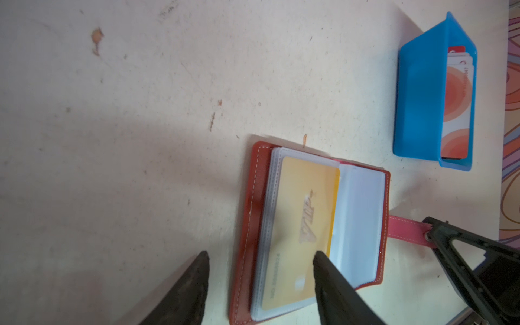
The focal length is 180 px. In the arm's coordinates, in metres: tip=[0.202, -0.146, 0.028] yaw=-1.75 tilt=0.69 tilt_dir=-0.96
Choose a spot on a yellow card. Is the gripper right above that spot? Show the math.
Yellow card: pixel (304, 213)
Going straight down, the gripper lands at: (247, 252)
Gap right in the picture ≈ 0.038 m
Gap up in the picture ≈ 0.017 m
Picture right, in the arm's axes = (cos(yaw), sin(yaw)) = (cos(-1.75), sin(-1.75)) = (-0.178, -0.984)
Picture up, in the arm's axes = (-sin(yaw), cos(yaw)) = (0.984, -0.178)
Move = gap right · picture right + gap up · picture up = 0.038 · (-0.178, -0.984) + 0.017 · (0.984, -0.178) = (0.010, -0.040) m
Target = tip + move = (0.202, -0.146) + (0.010, -0.040) = (0.212, -0.186) m
Distance to move = √(0.010² + (-0.040)²) = 0.041 m
Lined up (within 0.02 m)? 0.041 ≥ 0.02, so no
